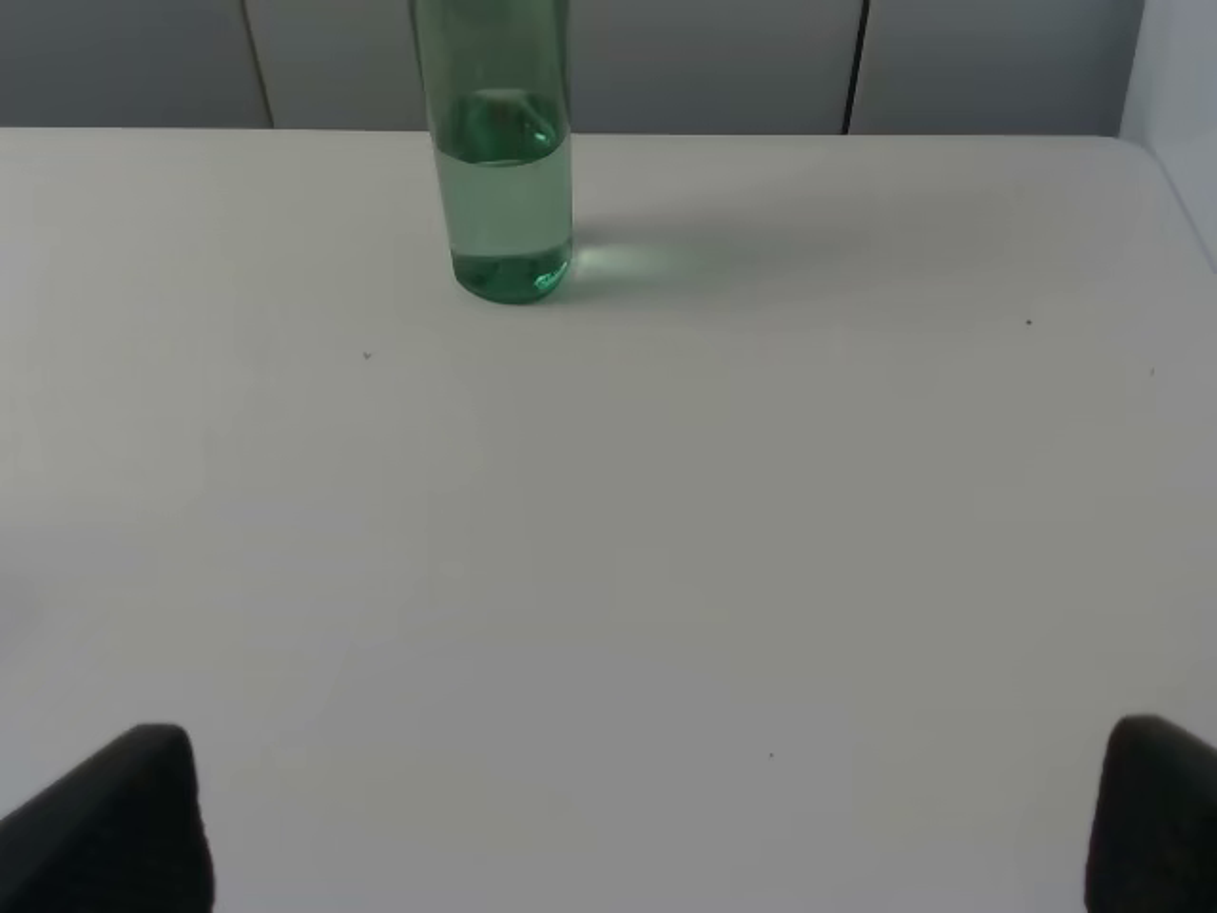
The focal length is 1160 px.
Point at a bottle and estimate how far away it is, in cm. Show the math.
Position in the image: (491, 56)
Opposite edges: (437, 152), (570, 150)
Span in pixels = √((570 - 437)² + (152 - 150)²) = 133 px
Actual span ≈ 5.6 cm
Depth = focal length × actual span / span in pixels = 1160 × 5.6 / 133 = 48.8 cm
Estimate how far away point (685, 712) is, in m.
0.379
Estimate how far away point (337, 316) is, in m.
0.521
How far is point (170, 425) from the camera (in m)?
0.473
